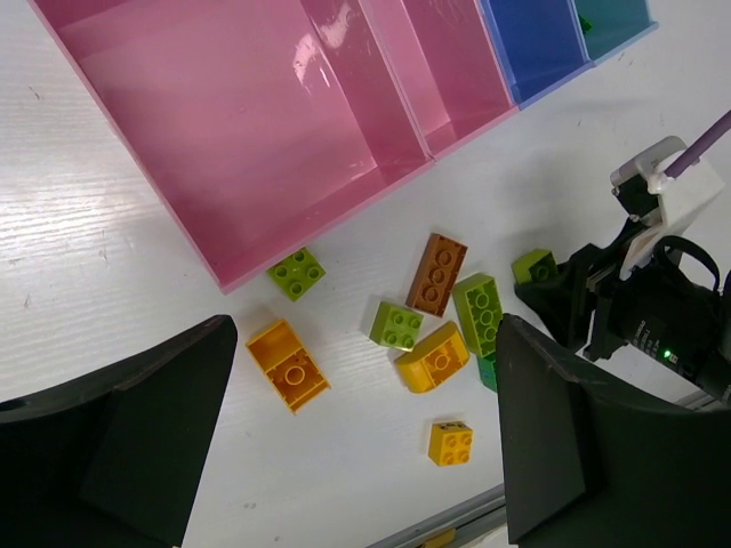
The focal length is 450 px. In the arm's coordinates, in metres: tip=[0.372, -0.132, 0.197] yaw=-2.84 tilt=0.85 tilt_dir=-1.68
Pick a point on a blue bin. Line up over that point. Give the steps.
Blue bin: pixel (537, 33)
Where the gripper would land: (249, 272)
Gap right in the picture ≈ 0.210 m
Gap up in the picture ≈ 0.179 m
Picture right, in the arm's axes = (cos(yaw), sin(yaw)) = (cos(-2.84), sin(-2.84)) = (-0.955, -0.297)
Picture up, in the arm's axes = (-sin(yaw), cos(yaw)) = (0.297, -0.955)
Move = gap right × picture right + gap up × picture up = 0.210 × (-0.955, -0.297) + 0.179 × (0.297, -0.955) = (-0.147, -0.233) m
Target = tip + move = (0.372, -0.132) + (-0.147, -0.233) = (0.225, -0.365) m
Length of the move = √((-0.147)² + (-0.233)²) = 0.275 m
Lined up already (within 0.02 m)? 0.275 ≥ 0.02, so no
